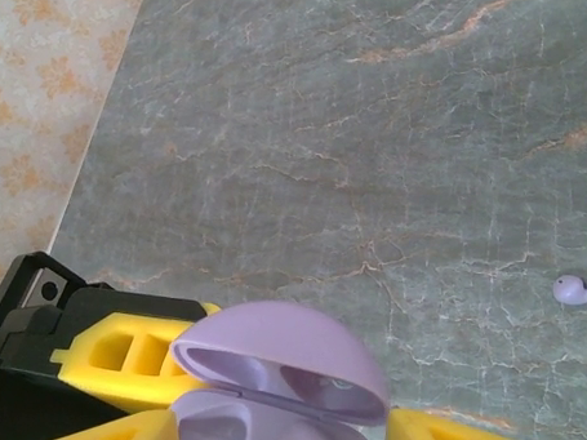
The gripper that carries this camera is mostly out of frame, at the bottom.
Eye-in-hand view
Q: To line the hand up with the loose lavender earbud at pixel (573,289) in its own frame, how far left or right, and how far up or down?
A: Aligning the claw with the loose lavender earbud at pixel (573,289) in the gripper's frame takes 15.3 centimetres to the right and 6.5 centimetres down.
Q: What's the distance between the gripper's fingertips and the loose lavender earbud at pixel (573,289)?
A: Right now, the loose lavender earbud at pixel (573,289) is 22.8 centimetres from the gripper tips.
